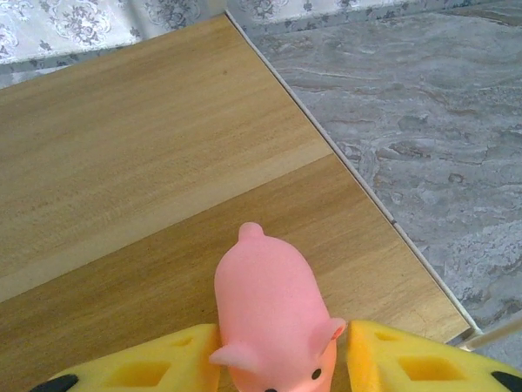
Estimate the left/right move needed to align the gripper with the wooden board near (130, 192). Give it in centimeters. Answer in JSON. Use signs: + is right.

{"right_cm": -6.0}

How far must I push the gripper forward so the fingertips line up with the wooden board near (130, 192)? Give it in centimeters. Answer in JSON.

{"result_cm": 5.6}

